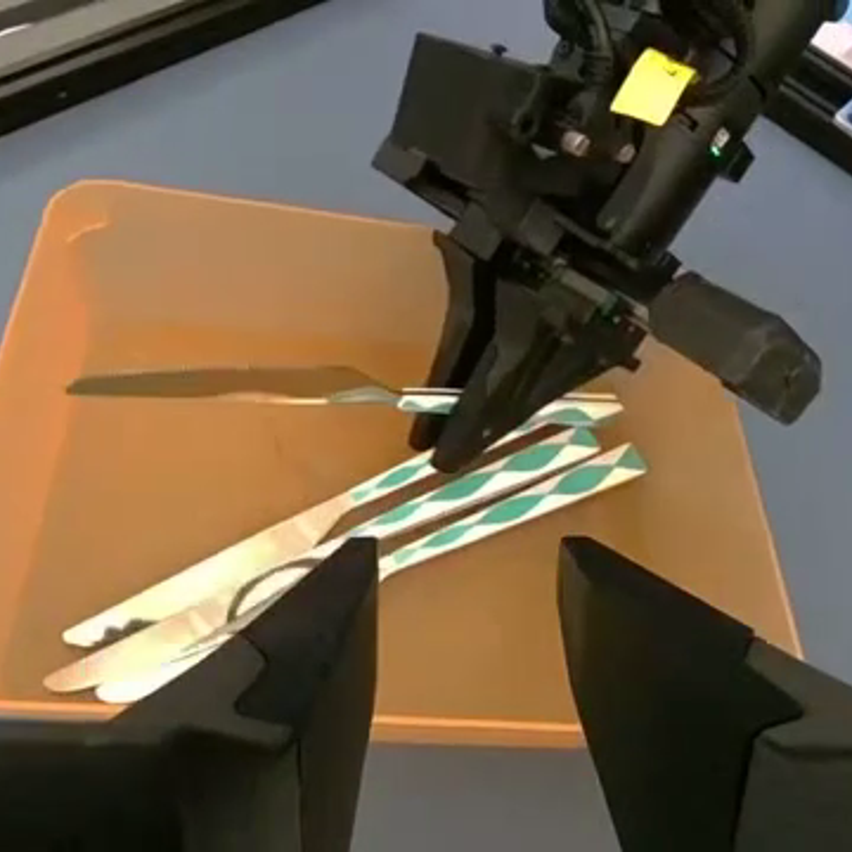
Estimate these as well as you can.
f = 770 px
Q1. how far is the brown tray at column 181, row 280 away from the gripper tips
Report lengths in centimetres.
A1. 23.8

Q2. How far must the arm move sideways so the gripper is aligned with the thin teal-and-white patterned-handled utensil at column 602, row 474 (centimetres)? Use signs: + is right.
A2. 7.5

Q3. Would a 8 cm advance of the TCP along its approach vector fall short of the thin teal-and-white patterned-handled utensil at column 602, row 474? Write 1 for yes and 0 for no.
A3. 1

